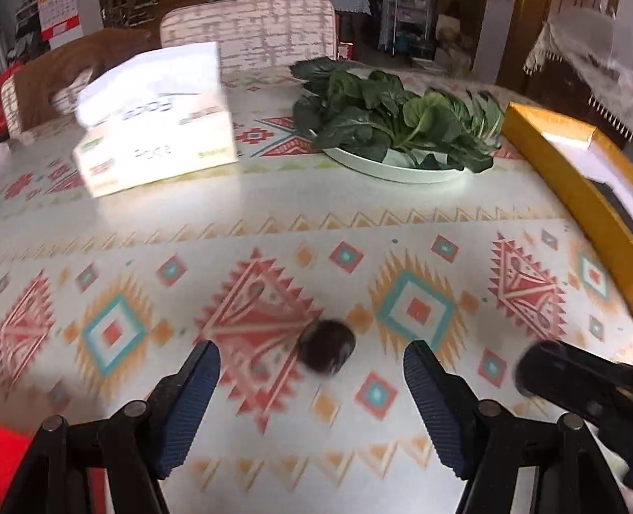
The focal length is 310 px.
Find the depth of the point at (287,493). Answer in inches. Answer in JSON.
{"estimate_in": 4.4}

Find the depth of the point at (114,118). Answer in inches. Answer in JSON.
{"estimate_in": 8.1}

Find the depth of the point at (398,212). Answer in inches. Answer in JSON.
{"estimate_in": 9.0}

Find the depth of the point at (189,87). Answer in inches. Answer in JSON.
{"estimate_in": 8.7}

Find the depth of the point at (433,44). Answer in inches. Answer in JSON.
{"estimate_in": 109.9}

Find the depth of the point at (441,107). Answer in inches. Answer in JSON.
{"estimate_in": 8.6}

